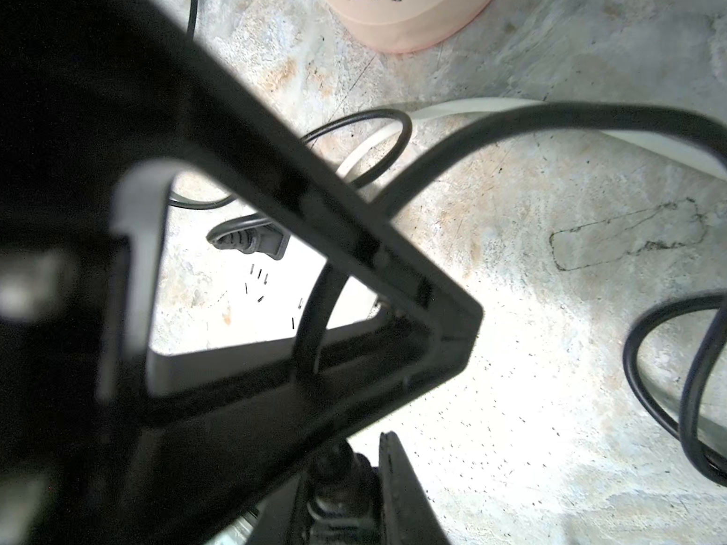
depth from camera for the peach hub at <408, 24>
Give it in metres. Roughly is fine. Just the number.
0.15

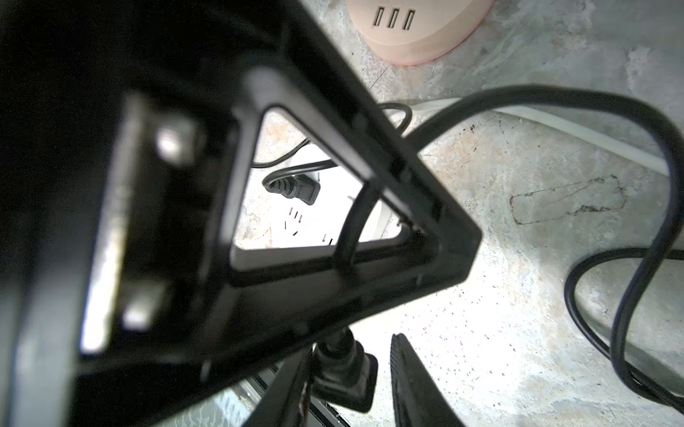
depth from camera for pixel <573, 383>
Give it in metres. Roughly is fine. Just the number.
0.15

